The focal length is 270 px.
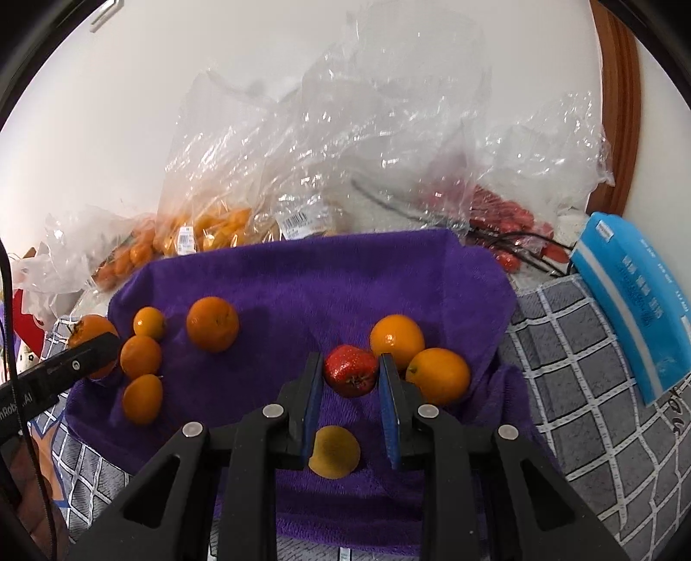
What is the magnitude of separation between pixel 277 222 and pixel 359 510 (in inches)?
9.62

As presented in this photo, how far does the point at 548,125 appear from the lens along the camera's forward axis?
20.4cm

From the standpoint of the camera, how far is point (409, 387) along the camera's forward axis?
9.3 cm

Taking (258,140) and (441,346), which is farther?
(258,140)

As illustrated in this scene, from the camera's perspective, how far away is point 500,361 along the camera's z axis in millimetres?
120

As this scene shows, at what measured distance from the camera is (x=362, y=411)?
0.143 m

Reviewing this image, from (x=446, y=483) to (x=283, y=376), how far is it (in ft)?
0.445

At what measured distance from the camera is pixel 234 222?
0.279 metres

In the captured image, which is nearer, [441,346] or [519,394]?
[519,394]

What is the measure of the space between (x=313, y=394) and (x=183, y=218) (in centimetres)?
31.8

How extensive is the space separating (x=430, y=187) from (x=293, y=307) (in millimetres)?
147

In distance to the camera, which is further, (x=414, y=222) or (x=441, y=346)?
(x=414, y=222)

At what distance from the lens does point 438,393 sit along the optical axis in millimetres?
123

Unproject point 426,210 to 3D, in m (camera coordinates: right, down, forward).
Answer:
(0.067, -0.073, 0.219)

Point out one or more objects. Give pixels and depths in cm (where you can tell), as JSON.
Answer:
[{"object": "blue packet", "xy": [635, 302]}, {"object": "small yellow fruit", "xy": [335, 451], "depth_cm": 11.0}, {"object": "red strawberry-like fruit", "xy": [351, 374], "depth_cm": 10.5}, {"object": "purple cloth", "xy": [328, 276], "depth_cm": 22.2}, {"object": "grey checked tablecloth", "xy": [575, 380]}]

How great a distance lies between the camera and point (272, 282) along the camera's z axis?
0.229 m

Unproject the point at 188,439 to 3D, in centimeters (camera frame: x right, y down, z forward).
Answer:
(-4.7, 4.2, 5.8)

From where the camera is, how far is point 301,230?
0.246 m
